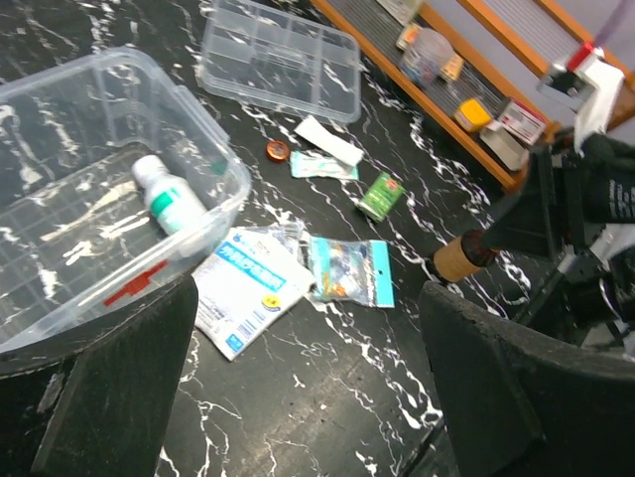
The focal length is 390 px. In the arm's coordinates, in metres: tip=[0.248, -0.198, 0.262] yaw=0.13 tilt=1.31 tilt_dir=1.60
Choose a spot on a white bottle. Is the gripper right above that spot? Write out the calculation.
White bottle: pixel (169, 196)
Going straight down, the gripper lands at: (220, 364)
Gap right in the picture ≈ -0.066 m
Gap up in the picture ≈ 0.140 m
Picture right, in the arm's axes = (cos(yaw), sin(yaw)) = (cos(0.13), sin(0.13)) = (0.992, 0.130)
Picture up, in the arm's axes = (-sin(yaw), cos(yaw)) = (-0.130, 0.992)
Move = gap right × picture right + gap up × picture up = -0.066 × (0.992, 0.130) + 0.140 × (-0.130, 0.992) = (-0.084, 0.130) m
New position = tip + move = (0.248, -0.198) + (-0.084, 0.130) = (0.164, -0.068) m
Length of the move = √((-0.084)² + 0.130²) = 0.155 m
Lined up (within 0.02 m)? 0.155 ≥ 0.02, so no
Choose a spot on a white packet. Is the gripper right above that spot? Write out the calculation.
White packet: pixel (248, 283)
Going straight down, the gripper lands at: (220, 364)
Gap right in the picture ≈ 0.017 m
Gap up in the picture ≈ 0.072 m
Picture right, in the arm's axes = (cos(yaw), sin(yaw)) = (cos(0.13), sin(0.13)) = (0.992, 0.130)
Picture up, in the arm's axes = (-sin(yaw), cos(yaw)) = (-0.130, 0.992)
Move = gap right × picture right + gap up × picture up = 0.017 × (0.992, 0.130) + 0.072 × (-0.130, 0.992) = (0.008, 0.074) m
New position = tip + move = (0.248, -0.198) + (0.008, 0.074) = (0.256, -0.124) m
Length of the move = √(0.008² + 0.074²) = 0.074 m
Lined up (within 0.02 m)? 0.074 ≥ 0.02, so no
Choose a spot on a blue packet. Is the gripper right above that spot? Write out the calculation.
Blue packet: pixel (352, 270)
Going straight down, the gripper lands at: (220, 364)
Gap right in the picture ≈ 0.131 m
Gap up in the picture ≈ 0.103 m
Picture right, in the arm's axes = (cos(yaw), sin(yaw)) = (cos(0.13), sin(0.13)) = (0.992, 0.130)
Picture up, in the arm's axes = (-sin(yaw), cos(yaw)) = (-0.130, 0.992)
Move = gap right × picture right + gap up × picture up = 0.131 × (0.992, 0.130) + 0.103 × (-0.130, 0.992) = (0.117, 0.119) m
New position = tip + move = (0.248, -0.198) + (0.117, 0.119) = (0.365, -0.079) m
Length of the move = √(0.117² + 0.119²) = 0.167 m
Lined up (within 0.02 m)? 0.167 ≥ 0.02, so no
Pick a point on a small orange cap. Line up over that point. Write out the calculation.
Small orange cap: pixel (277, 150)
Going straight down, the gripper lands at: (220, 364)
Gap right in the picture ≈ 0.041 m
Gap up in the picture ≈ 0.245 m
Picture right, in the arm's axes = (cos(yaw), sin(yaw)) = (cos(0.13), sin(0.13)) = (0.992, 0.130)
Picture up, in the arm's axes = (-sin(yaw), cos(yaw)) = (-0.130, 0.992)
Move = gap right × picture right + gap up × picture up = 0.041 × (0.992, 0.130) + 0.245 × (-0.130, 0.992) = (0.009, 0.248) m
New position = tip + move = (0.248, -0.198) + (0.009, 0.248) = (0.257, 0.050) m
Length of the move = √(0.009² + 0.248²) = 0.248 m
Lined up to begin with (within 0.02 m)? 0.248 ≥ 0.02, so no
